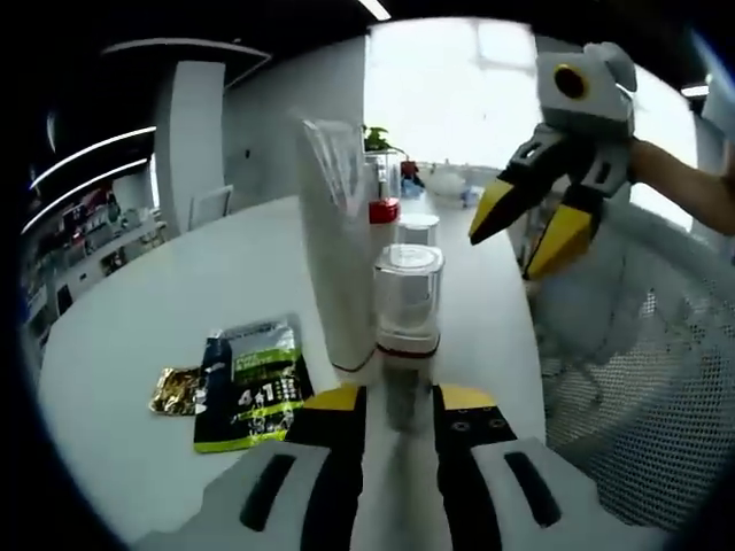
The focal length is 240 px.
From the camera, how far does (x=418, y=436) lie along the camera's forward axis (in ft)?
0.463

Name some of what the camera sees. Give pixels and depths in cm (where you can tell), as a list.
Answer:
- tall white tube (339,247): 11.7 cm
- white table (126,344)
- red collar (385,198): 16.0 cm
- gold packet (175,390)
- small clear-capped bottle (407,301)

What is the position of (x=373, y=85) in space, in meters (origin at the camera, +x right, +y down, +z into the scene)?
(-0.177, -1.934, 1.807)

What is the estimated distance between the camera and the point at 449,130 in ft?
6.085

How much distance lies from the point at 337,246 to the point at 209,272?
0.424m

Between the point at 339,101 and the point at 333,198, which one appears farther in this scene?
the point at 339,101

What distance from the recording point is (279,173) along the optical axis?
95.92 inches

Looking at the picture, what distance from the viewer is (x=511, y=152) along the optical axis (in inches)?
70.05

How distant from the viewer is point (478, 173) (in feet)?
6.351

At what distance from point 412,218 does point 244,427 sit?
0.198 m

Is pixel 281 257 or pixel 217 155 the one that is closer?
pixel 281 257

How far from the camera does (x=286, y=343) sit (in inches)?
8.72

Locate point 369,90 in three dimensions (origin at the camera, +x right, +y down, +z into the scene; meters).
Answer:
(-0.223, -1.894, 1.837)

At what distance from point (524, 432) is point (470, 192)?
85.9cm

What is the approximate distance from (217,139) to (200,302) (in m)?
2.797

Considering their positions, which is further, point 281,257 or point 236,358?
point 281,257

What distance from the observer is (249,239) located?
0.557 metres

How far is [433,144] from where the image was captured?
77.10 inches
